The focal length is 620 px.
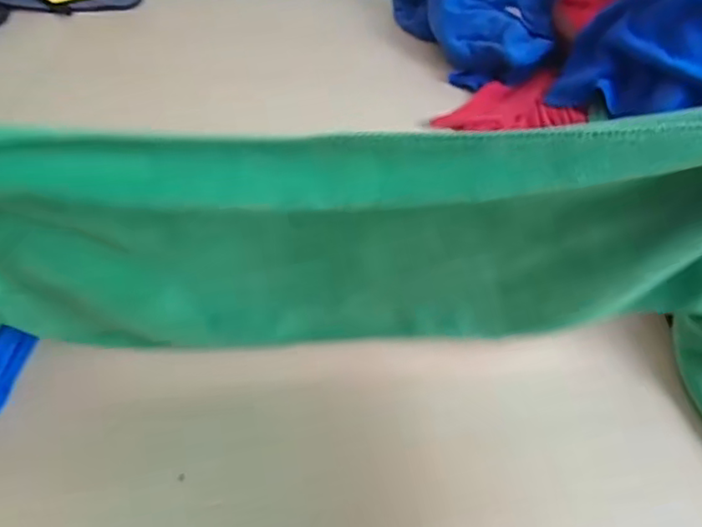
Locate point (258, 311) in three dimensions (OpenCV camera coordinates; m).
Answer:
(-0.074, 0.037, 0.511)

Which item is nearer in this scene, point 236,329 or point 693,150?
point 693,150

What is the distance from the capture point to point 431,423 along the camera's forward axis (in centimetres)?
53.0

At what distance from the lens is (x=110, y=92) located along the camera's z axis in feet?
3.112

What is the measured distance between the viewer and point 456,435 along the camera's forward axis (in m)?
0.524

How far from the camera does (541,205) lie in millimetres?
463

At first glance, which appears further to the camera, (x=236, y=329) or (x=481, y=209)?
(x=236, y=329)

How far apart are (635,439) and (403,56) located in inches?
30.36

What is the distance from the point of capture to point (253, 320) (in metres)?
0.517

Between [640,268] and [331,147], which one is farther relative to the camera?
[640,268]

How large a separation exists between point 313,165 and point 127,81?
2.554ft

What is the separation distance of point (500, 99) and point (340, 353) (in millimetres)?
566

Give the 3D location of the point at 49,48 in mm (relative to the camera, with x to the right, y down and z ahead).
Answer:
(-525, -377, 1094)

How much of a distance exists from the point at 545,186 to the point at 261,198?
15.3cm

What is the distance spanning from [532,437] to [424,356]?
11.6 centimetres

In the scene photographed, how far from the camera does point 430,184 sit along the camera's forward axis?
1.099 ft

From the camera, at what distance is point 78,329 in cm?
48.8

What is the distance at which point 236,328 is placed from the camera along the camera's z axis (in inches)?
20.39

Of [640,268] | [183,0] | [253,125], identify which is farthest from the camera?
[183,0]

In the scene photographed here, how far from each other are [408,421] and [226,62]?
0.710 metres

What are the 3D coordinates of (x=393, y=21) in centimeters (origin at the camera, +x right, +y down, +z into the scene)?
(8.6, -49.3, 122.7)

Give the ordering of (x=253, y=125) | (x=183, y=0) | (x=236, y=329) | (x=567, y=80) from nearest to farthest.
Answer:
(x=236, y=329) → (x=253, y=125) → (x=567, y=80) → (x=183, y=0)

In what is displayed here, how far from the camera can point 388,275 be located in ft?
1.692
